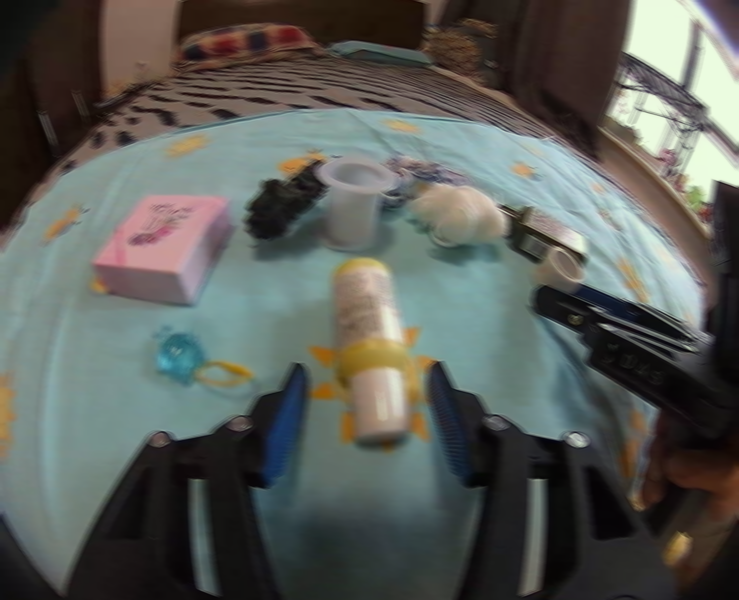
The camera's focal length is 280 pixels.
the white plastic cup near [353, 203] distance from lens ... 15.7 centimetres.
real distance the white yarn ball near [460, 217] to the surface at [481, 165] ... 17.9 centimetres.
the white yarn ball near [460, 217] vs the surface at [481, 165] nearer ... The white yarn ball near [460, 217].
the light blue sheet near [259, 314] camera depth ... 13.8 centimetres.
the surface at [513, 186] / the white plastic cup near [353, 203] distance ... 21.5 centimetres.
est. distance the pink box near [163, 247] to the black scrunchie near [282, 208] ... 7.1 centimetres.
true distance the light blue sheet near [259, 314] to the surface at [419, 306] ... 8.5 centimetres.
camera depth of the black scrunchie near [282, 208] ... 14.4 centimetres.
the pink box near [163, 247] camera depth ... 12.4 centimetres.
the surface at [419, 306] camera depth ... 15.5 centimetres.
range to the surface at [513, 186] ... 27.0 centimetres.
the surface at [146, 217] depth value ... 13.7 centimetres.
